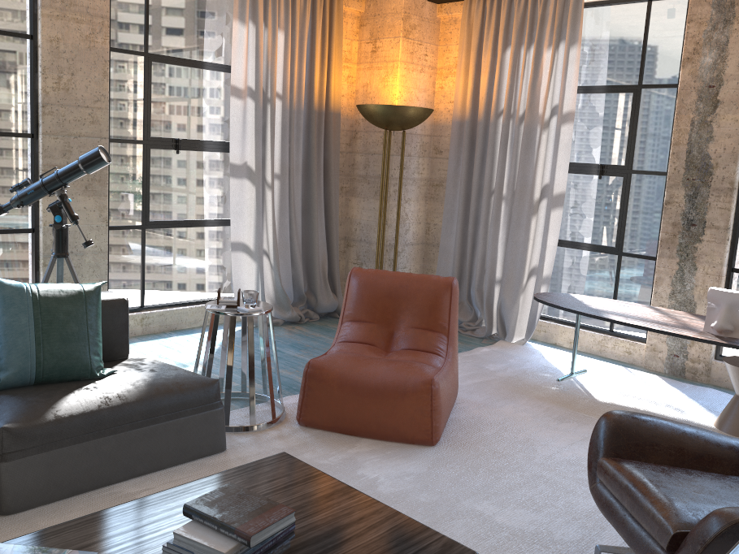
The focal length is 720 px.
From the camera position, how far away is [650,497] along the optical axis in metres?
2.30

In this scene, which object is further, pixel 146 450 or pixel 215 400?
pixel 215 400

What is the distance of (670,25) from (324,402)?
12.1 feet

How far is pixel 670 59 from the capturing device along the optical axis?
518 centimetres

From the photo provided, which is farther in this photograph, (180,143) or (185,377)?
(180,143)

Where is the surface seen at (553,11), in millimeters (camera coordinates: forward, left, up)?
(5529, -1410, 2038)

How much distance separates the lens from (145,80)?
516 centimetres

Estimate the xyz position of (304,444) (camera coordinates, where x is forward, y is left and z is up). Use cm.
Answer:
(359, 32, -83)

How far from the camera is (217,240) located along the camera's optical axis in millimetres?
5840

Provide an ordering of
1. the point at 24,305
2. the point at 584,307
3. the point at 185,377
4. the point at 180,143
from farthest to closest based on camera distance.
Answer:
the point at 180,143 > the point at 584,307 > the point at 185,377 > the point at 24,305

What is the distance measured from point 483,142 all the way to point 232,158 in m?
2.08

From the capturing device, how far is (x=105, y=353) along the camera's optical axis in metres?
3.50

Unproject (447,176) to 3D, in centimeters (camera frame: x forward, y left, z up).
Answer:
(636, -69, 89)

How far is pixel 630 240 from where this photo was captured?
5.49 m

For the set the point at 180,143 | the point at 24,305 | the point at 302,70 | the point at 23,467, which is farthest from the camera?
the point at 302,70

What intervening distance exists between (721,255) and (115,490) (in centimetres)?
412

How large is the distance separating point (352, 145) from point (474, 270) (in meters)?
1.63

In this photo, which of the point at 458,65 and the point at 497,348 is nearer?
the point at 497,348

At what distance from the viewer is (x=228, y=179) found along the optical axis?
5.81m

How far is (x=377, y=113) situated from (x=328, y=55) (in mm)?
997

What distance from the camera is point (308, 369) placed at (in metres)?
3.78

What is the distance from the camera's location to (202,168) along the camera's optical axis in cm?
562

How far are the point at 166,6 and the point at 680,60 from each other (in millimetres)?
3702
